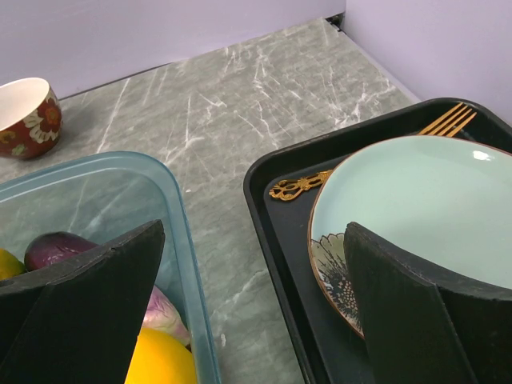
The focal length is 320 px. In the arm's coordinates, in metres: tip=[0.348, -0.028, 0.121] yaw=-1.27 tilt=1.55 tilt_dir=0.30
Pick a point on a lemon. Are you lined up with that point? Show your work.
Lemon: at (161, 359)
Going straight down, the gripper lands at: (279, 295)
Error right in the picture: about -0.064 m
Error up in the picture: about -0.043 m
Picture right, in the arm's axes = (cos(yaw), sin(yaw)) = (cos(-1.27), sin(-1.27)) = (0.296, -0.955)
Picture up, in the arm's axes = (-sin(yaw), cos(yaw)) = (0.955, 0.296)
Move = error right * picture right + error up * picture up = -0.064 * (0.296, -0.955) + (-0.043) * (0.955, 0.296) = (-0.060, 0.048) m
Goal = tip + move = (0.348, -0.028) + (-0.060, 0.048) = (0.288, 0.020) m
Distance to move = sqrt((-0.060)^2 + 0.048^2) = 0.077 m
Lined up (within 0.02 m)? 0.077 >= 0.02, so no
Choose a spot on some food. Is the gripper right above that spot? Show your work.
Food: at (50, 248)
Going straight down, the gripper lands at: (279, 295)
Error right in the picture: about -0.183 m
Error up in the picture: about 0.042 m
Picture right, in the arm's axes = (cos(yaw), sin(yaw)) = (cos(-1.27), sin(-1.27)) = (0.296, -0.955)
Picture up, in the arm's axes = (-sin(yaw), cos(yaw)) = (0.955, 0.296)
Move = error right * picture right + error up * picture up = -0.183 * (0.296, -0.955) + 0.042 * (0.955, 0.296) = (-0.014, 0.187) m
Goal = tip + move = (0.348, -0.028) + (-0.014, 0.187) = (0.334, 0.159) m
Distance to move = sqrt((-0.014)^2 + 0.187^2) = 0.188 m
Lined up (within 0.02 m)? 0.188 >= 0.02, so no
